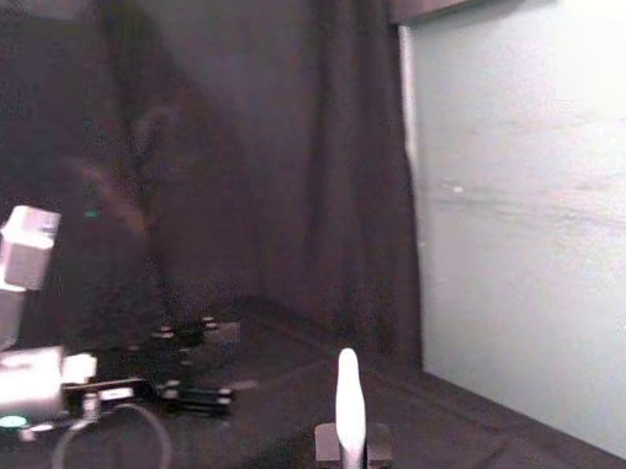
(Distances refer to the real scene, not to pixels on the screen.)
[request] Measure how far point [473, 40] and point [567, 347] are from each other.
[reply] 52 cm
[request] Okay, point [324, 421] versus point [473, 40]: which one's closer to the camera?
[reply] point [324, 421]
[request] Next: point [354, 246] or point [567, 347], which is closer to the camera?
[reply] point [567, 347]
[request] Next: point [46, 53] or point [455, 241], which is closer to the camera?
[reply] point [46, 53]
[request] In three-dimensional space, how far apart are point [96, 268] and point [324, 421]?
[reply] 51 cm
